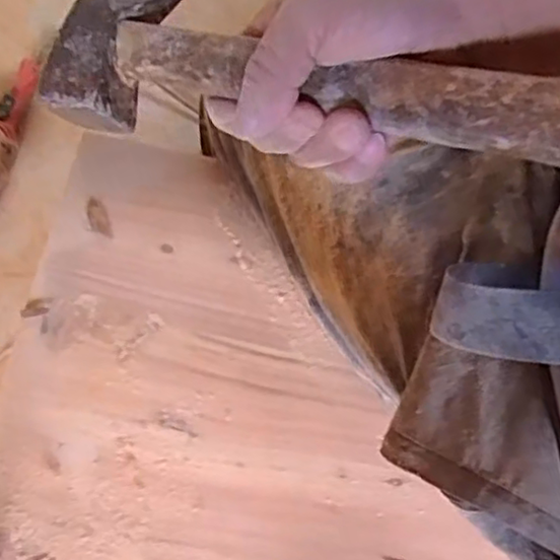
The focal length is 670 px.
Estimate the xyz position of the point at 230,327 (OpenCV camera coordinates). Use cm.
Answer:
(-3.7, 3.4, 48.2)

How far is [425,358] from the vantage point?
0.362m

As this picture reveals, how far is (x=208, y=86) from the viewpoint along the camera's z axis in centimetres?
33.1

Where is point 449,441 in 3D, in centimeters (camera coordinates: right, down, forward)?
(8.5, 8.3, 35.1)

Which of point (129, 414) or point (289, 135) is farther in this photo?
point (129, 414)

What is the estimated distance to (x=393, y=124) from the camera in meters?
0.298

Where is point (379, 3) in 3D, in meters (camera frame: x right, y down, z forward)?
(0.040, -0.115, 0.288)

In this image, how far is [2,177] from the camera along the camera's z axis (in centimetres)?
104.9

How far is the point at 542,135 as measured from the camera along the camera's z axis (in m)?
0.277

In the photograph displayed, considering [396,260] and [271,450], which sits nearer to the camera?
[396,260]

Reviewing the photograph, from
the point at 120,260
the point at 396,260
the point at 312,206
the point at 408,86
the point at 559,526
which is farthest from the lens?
the point at 120,260

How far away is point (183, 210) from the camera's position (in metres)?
0.516

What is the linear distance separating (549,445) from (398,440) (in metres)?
0.072

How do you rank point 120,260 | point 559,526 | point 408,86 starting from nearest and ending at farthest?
1. point 408,86
2. point 559,526
3. point 120,260

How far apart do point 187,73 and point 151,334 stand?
204mm

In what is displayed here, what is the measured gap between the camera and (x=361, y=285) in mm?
409

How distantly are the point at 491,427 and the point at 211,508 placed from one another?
190 millimetres

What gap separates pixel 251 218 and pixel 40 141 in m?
0.672

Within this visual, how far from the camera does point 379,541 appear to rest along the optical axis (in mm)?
442

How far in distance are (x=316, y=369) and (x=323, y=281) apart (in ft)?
0.241

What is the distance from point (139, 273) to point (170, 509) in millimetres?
171

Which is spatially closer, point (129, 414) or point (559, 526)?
point (559, 526)

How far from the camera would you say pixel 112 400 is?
0.450 meters
